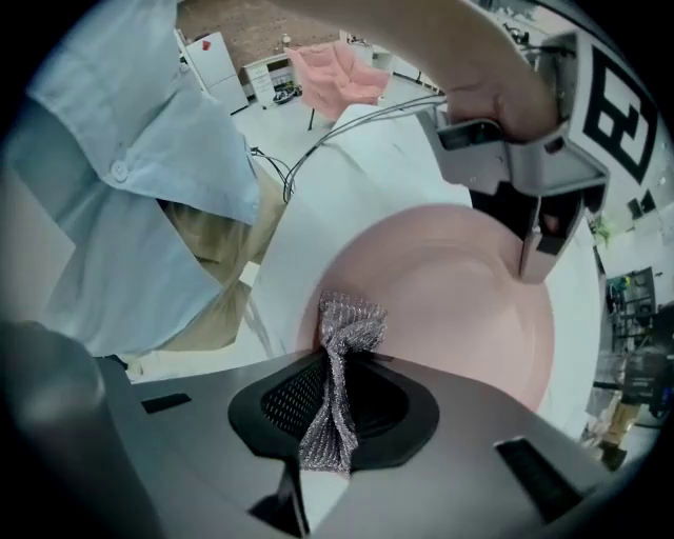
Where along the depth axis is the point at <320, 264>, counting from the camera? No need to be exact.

About 14 cm

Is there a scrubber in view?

Yes

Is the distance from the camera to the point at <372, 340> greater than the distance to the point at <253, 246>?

No

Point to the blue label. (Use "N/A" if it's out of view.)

N/A

